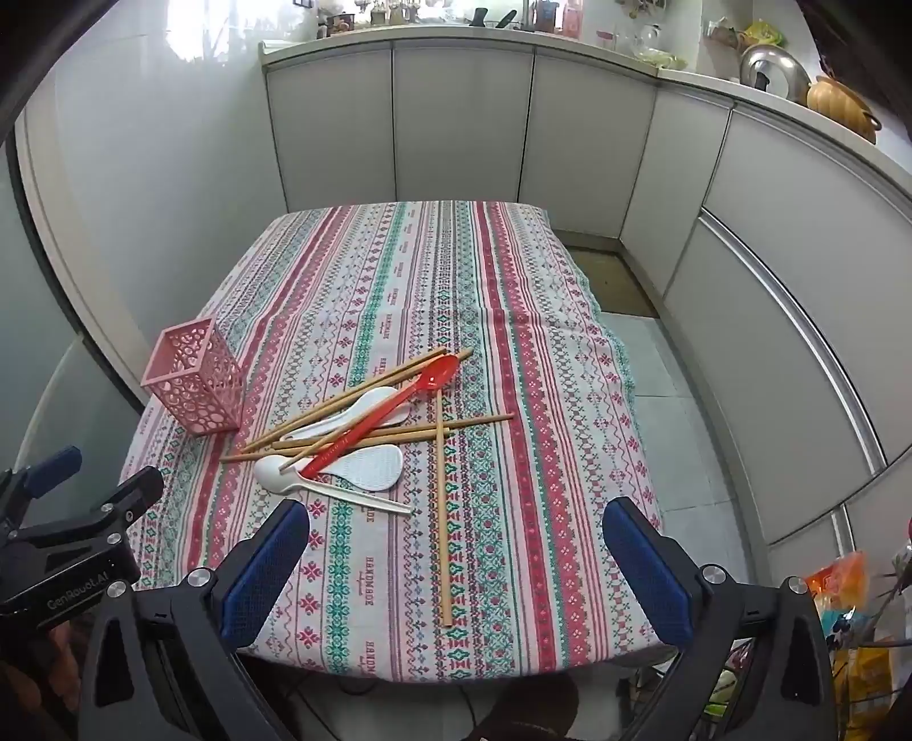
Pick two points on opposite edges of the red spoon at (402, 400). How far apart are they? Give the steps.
Actual span ≈ 18.9 cm
Endpoints: (306, 477), (458, 357)
Span in the image = √((458 - 306)² + (477 - 357)²) = 194 px
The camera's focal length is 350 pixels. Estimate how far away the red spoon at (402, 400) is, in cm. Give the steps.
Depth = focal length × actual span / span in the image = 350 × 18.9 / 194 = 34.1 cm
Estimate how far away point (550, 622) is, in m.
0.233
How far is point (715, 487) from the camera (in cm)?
62.9
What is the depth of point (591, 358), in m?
0.396
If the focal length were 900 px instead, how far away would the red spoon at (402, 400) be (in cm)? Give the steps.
Depth = focal length × actual span / span in the image = 900 × 18.9 / 194 = 87.7 cm
